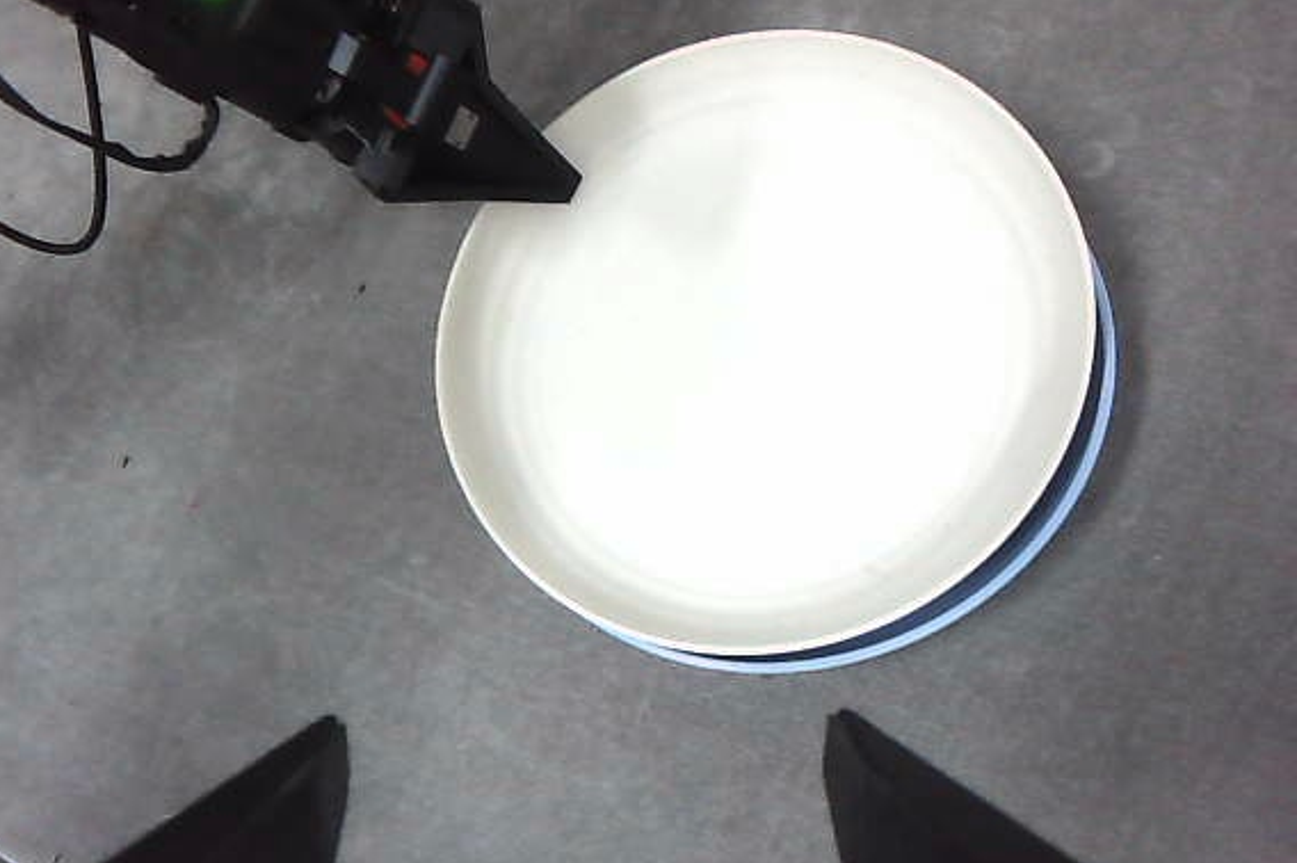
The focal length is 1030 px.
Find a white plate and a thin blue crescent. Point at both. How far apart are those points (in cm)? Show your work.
White plate: at (761, 334), depth ≈ 35.1 cm
Thin blue crescent: at (1074, 487), depth ≈ 29.7 cm
Difference in the image plane ≈ 9.6 cm
Depth difference = 35.1 - 29.7 = 5.4 cm
Straight-line distance = √(difference in the image plane² + depth difference²) = √(9.6² + 5.4²) = 11.0 cm
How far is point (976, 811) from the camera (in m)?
0.095
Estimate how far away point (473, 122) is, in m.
0.359
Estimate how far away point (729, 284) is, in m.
0.360
